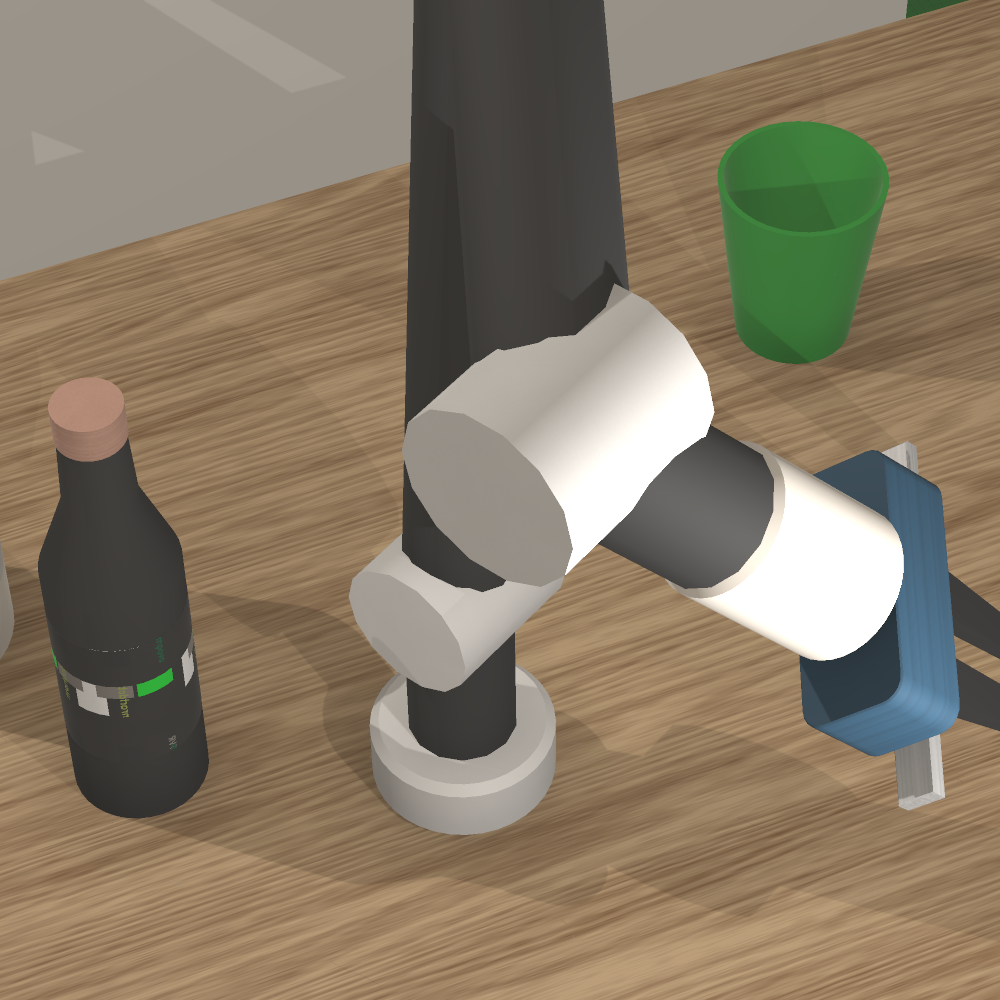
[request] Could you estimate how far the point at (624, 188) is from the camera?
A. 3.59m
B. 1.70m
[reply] B
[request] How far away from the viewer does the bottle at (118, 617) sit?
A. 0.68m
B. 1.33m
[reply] B
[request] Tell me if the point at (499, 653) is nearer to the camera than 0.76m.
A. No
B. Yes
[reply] A
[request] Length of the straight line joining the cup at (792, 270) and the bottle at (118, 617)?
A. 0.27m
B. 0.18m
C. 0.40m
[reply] C
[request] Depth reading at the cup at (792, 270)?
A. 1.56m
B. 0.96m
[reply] A
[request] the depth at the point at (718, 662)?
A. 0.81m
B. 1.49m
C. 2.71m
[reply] B
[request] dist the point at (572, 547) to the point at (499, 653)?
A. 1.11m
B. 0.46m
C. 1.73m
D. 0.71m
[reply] B
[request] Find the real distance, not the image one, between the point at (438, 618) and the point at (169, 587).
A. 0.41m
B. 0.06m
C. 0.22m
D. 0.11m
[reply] D
